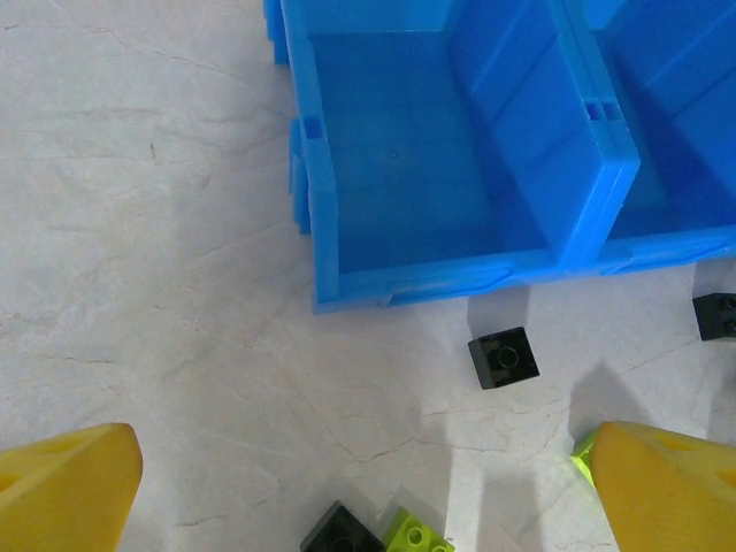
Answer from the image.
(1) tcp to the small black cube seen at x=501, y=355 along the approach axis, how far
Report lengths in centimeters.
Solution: Around 16.0 cm.
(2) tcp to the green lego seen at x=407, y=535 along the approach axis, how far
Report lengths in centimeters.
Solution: Around 8.7 cm.
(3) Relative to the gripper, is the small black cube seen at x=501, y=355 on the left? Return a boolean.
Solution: False
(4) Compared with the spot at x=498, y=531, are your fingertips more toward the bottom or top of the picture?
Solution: Top.
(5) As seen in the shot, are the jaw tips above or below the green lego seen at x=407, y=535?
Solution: Above.
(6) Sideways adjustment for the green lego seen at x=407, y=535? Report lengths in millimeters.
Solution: Right: 24 mm.
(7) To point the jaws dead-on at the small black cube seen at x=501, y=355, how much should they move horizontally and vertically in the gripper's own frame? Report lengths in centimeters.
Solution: Right: 8.6 cm; down: 9.3 cm.
